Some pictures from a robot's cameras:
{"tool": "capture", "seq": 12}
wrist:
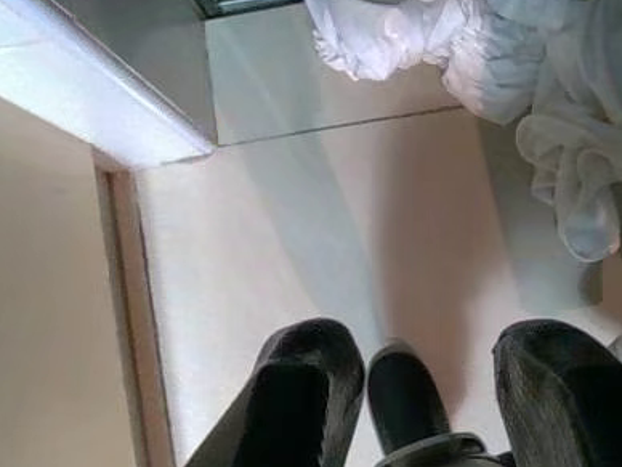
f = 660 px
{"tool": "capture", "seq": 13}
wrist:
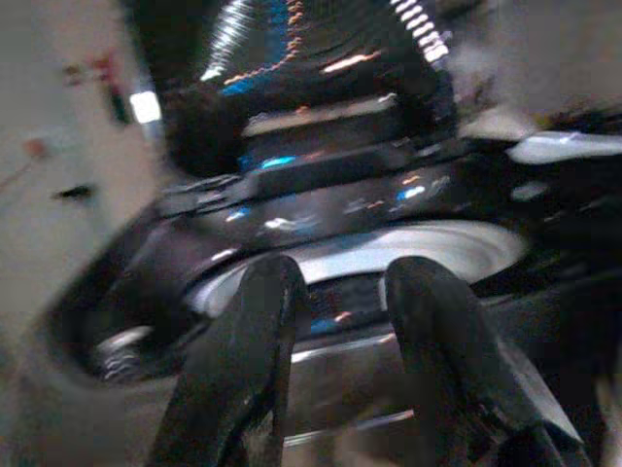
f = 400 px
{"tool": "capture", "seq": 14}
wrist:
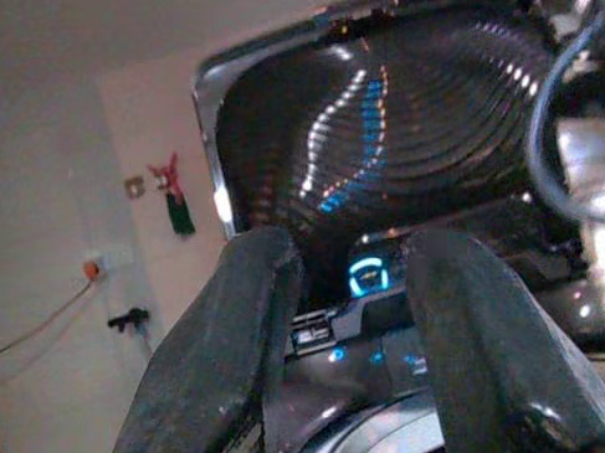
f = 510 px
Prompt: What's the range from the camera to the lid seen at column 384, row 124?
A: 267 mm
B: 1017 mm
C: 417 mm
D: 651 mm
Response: D

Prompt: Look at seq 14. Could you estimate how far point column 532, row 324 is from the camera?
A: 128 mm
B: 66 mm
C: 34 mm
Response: B

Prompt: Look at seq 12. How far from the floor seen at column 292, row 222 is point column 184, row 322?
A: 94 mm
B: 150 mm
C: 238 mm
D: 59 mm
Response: B

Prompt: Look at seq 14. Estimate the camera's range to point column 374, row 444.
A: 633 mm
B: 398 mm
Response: A

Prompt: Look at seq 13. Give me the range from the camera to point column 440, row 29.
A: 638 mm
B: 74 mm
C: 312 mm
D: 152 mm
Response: A

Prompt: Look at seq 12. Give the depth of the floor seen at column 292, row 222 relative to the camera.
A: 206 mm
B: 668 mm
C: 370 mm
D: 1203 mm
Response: B

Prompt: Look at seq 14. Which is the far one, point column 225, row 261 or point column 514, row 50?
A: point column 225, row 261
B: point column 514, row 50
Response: B

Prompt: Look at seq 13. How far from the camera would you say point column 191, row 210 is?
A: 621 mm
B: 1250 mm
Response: A

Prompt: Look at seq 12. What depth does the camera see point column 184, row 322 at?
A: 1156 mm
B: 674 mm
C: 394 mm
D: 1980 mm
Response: B

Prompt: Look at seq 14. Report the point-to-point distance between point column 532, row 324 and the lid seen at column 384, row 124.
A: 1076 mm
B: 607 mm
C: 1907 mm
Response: B

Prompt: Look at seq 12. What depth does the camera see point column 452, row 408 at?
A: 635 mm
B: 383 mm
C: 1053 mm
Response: A

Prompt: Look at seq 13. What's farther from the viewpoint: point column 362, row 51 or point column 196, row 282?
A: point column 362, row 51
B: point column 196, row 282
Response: A

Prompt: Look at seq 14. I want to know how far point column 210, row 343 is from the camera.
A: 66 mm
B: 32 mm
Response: A

